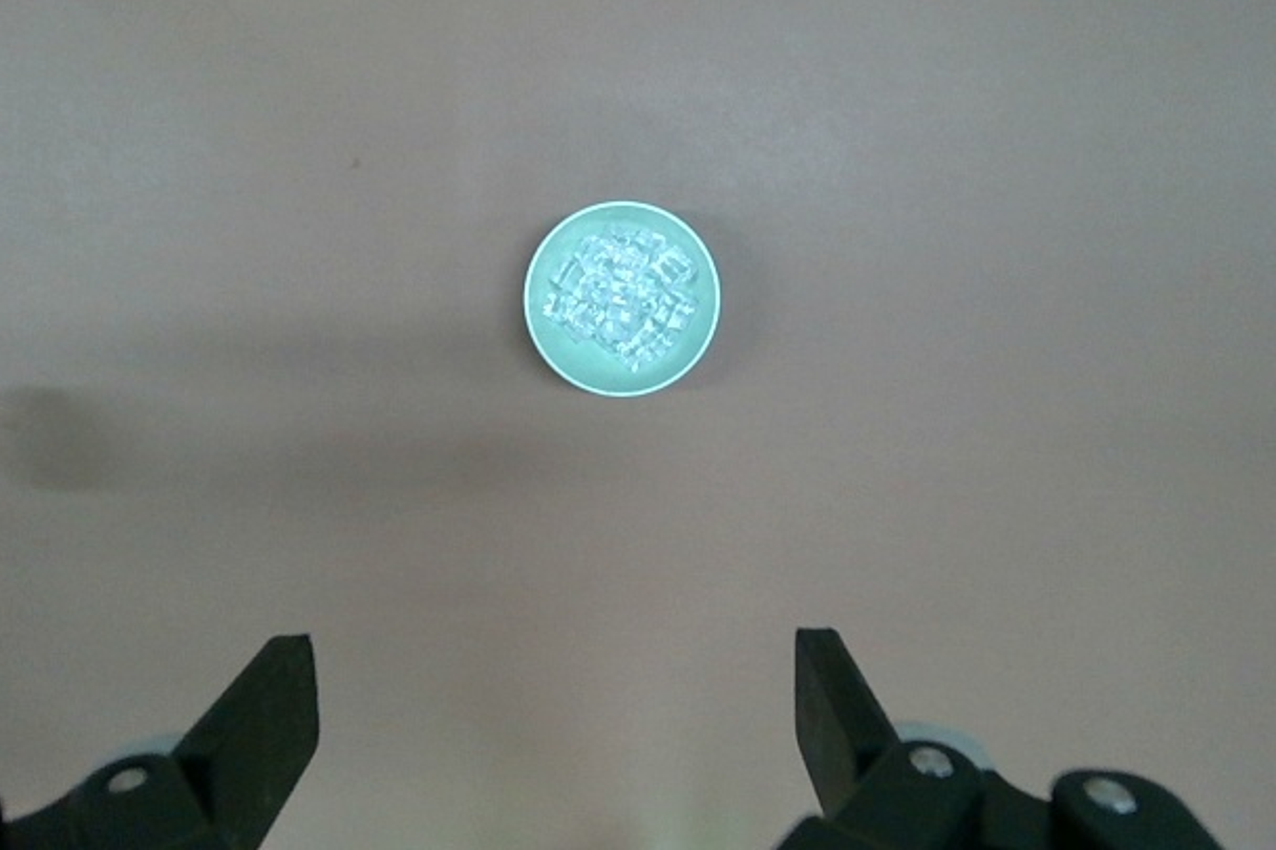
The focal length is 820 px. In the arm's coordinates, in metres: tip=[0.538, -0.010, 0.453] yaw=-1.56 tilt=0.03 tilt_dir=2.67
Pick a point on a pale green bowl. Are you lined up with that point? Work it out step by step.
Pale green bowl: pixel (588, 366)
Spot straight below the gripper: (597, 346)
Gap right in the picture ≈ -0.006 m
Gap up in the picture ≈ -0.012 m
Picture right, in the arm's axes = (cos(yaw), sin(yaw)) = (cos(-1.56), sin(-1.56)) = (0.011, -1.000)
Picture up, in the arm's axes = (-sin(yaw), cos(yaw)) = (1.000, 0.011)
Move = gap right × picture right + gap up × picture up = -0.006 × (0.011, -1.000) + (-0.012) × (1.000, 0.011) = (-0.012, 0.006) m
Goal = tip + move = (0.538, -0.010) + (-0.012, 0.006) = (0.526, -0.004) m
Length of the move = √((-0.012)² + 0.006²) = 0.013 m
Lined up (within 0.02 m)? 0.013 < 0.02, so yes
